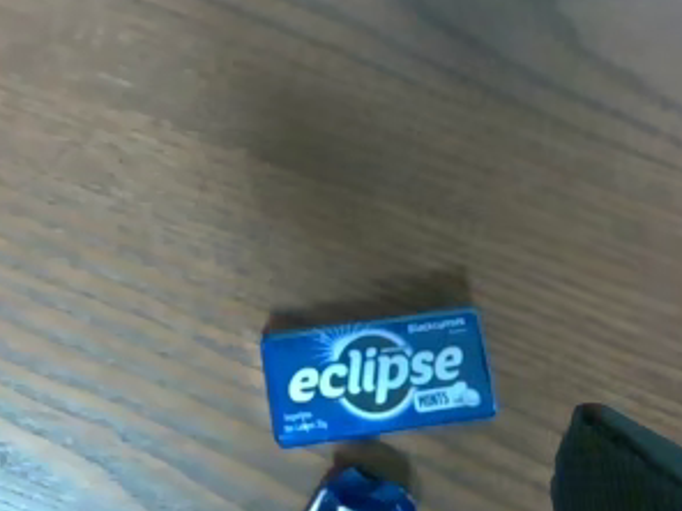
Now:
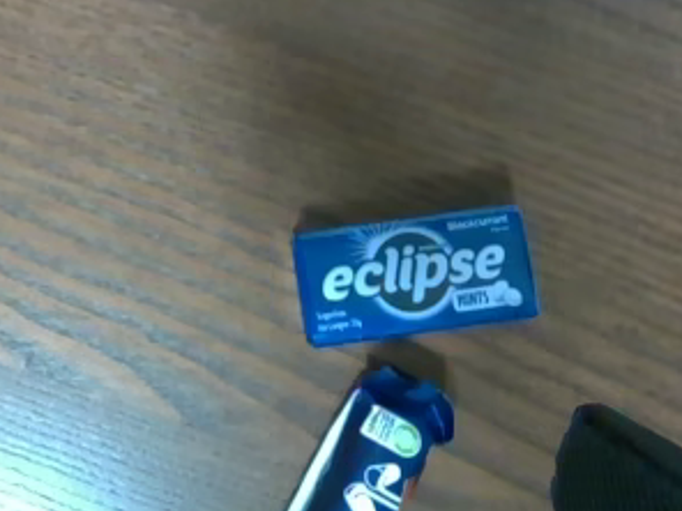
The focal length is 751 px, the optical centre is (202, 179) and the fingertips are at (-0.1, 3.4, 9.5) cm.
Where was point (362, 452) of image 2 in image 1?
out of view
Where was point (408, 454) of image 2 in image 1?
out of view
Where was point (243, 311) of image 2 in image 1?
[213, 411]
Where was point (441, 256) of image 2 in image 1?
[402, 358]
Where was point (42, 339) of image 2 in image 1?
[17, 439]
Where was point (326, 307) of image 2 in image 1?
[292, 408]
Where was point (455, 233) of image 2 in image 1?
[415, 335]
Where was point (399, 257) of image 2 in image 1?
[362, 358]
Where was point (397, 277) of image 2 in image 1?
[360, 378]
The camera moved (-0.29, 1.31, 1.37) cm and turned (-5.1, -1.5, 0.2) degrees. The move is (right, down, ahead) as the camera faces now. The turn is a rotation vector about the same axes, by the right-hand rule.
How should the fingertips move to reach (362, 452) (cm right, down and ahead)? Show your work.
In image 1: out of view, so can't triangulate
Estimated depth ≈ 23.8 cm
Right of the camera = (x - centre x) · depth / focal length = (362 - 202) · 23.8 / 751 = 5.1 cm
Down from the camera = (y - centre y) · depth / focal length = (452 - 179) · 23.8 / 751 = 8.7 cm
Offset = (right, down, depth) - fingertips = (5.1, 8.7, 23.8) - (-0.1, 3.4, 9.5) = (5.2, 5.3, 14.3) cm
Between the fingers? no
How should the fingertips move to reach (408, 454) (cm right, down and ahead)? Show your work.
In image 1: out of view, so can't triangulate
Estimated depth ≈ 23.6 cm
Right of the camera = (x - centre x) · depth / focal length = (408 - 202) · 23.6 / 751 = 6.5 cm
Down from the camera = (y - centre y) · depth / focal length = (454 - 179) · 23.6 / 751 = 8.6 cm
Offset = (right, down, depth) - fingertips = (6.5, 8.6, 23.6) - (-0.1, 3.4, 9.5) = (6.6, 5.2, 14.1) cm
Between the fingers? no
